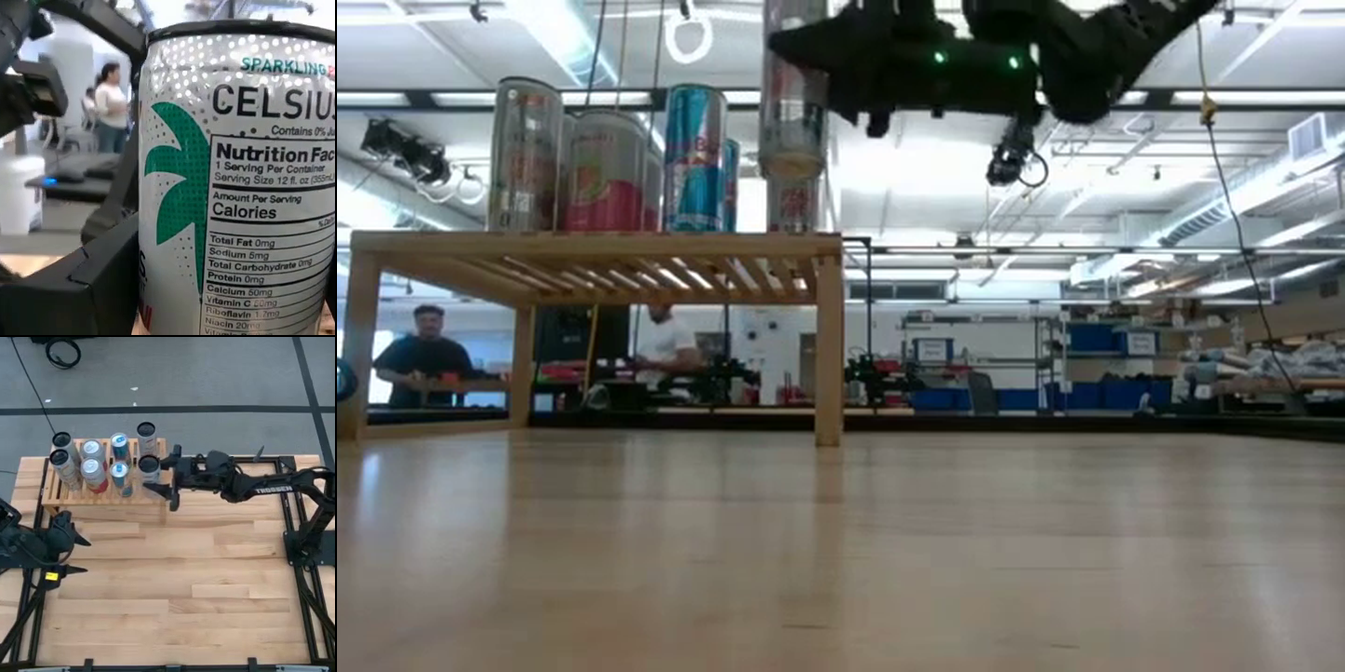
- Give me the depth of the surface at (74, 46). [millimetres] Roughly is fine. Reply in plain English.
- From the lens, the surface at (74, 46) is about 4411 mm away.
- In terms of depth, which comes first from the camera: the surface at (76, 57) or the surface at (250, 245)? Reply in plain English.
- Between the surface at (76, 57) and the surface at (250, 245), the lens is nearest to the surface at (250, 245).
- Report the depth value at the surface at (35, 209). [millimetres] Roughly is fine. Reply in plain English.
- In camera coordinates, the surface at (35, 209) has a depth of 2786 mm.
- What is the distance between the camera and the surface at (126, 230) (millimetres)? Roughly is fine. Reply in plain English.
- Along the camera's viewing axis, the surface at (126, 230) is 88 mm out.
- Give the 3D distance separating the surface at (74, 46) and the surface at (35, 209). [millimetres] Roughly is fine. Reply in plain English.
- The 3D distance between the surface at (74, 46) and the surface at (35, 209) comes to 2637 mm.
- What is the depth value of the surface at (328, 196) (millimetres)? Roughly is fine. Reply in plain English.
- The camera depth at the surface at (328, 196) is 68 mm.
- Checking: how far is the surface at (126, 230) from the surface at (328, 196) (millimetres)? Roughly is fine. Reply in plain English.
- From the surface at (126, 230) to the surface at (328, 196) it is 55 mm.
- The surface at (222, 321) — depth (millimetres)? Roughly is fine. Reply in plain English.
- The z-distance from the camera to the surface at (222, 321) is 70 mm.
